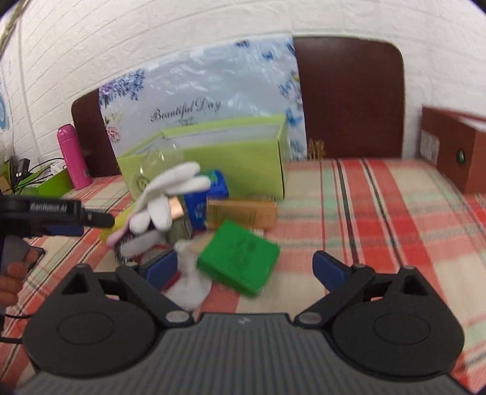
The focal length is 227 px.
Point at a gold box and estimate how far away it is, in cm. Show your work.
Pixel: (243, 214)
Edges: (206, 214), (276, 215)
Size in the image = sqrt((276 - 206)**2 + (215 - 214)**2) = 70 px
Physical size ~ 8.1 cm
Distance from the camera = focal length * physical size / size in the image = 227 * 8.1 / 70 = 26.3 cm
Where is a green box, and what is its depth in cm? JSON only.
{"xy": [240, 259], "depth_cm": 19.8}
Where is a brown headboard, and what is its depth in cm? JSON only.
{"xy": [350, 97], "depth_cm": 35.4}
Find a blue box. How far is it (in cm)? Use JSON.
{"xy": [210, 194], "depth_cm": 26.5}
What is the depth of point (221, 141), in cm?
44.7
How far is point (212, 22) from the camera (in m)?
0.349
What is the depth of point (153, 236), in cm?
19.4
